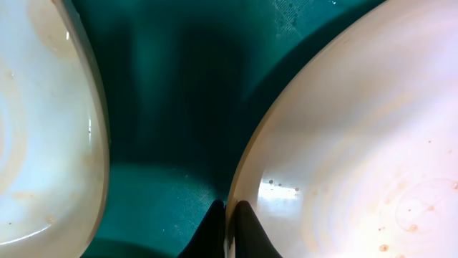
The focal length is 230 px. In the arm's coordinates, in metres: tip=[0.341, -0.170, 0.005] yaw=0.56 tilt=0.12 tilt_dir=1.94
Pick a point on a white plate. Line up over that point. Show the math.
White plate: at (353, 142)
Spot straight below the gripper: (227, 199)
Error right in the image ≈ 0.051 m
Error up in the image ≈ 0.028 m
Image right, in the arm's axes = (cos(yaw), sin(yaw)) = (cos(0.56), sin(0.56)) = (0.847, 0.531)
Image up, in the arm's axes = (-sin(yaw), cos(yaw)) = (-0.531, 0.847)
Move = error right × image right + error up × image up = 0.051 × (0.847, 0.531) + 0.028 × (-0.531, 0.847) = (0.028, 0.051) m
New position = tip + move = (0.341, -0.170) + (0.028, 0.051) = (0.369, -0.119) m
Distance to move = √(0.028² + 0.051²) = 0.058 m
Lined up before moving (within 0.02 m)? 0.058 ≥ 0.02, so no
